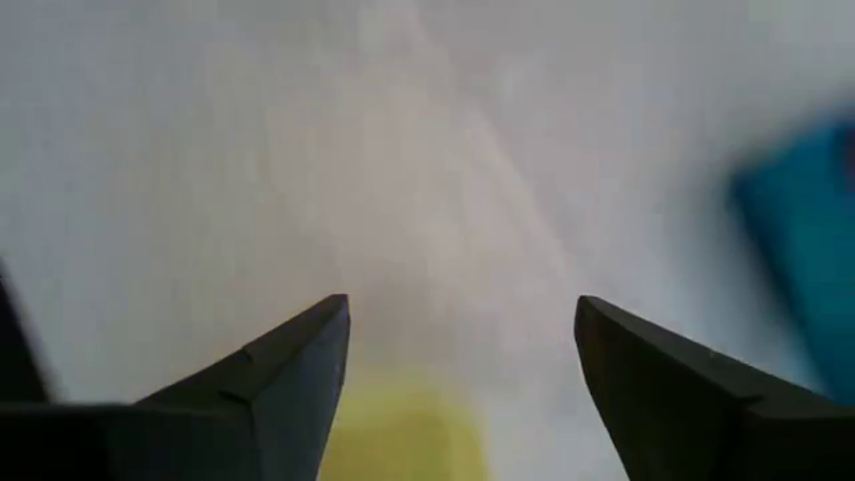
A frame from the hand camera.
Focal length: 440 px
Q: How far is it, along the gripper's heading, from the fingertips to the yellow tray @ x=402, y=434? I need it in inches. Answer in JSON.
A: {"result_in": 2.9}
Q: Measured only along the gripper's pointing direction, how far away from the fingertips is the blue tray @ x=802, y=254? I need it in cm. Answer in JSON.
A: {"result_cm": 10.4}
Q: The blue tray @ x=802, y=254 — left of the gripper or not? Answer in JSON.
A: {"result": false}
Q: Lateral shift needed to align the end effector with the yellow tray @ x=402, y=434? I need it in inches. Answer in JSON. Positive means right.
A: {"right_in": -0.9}
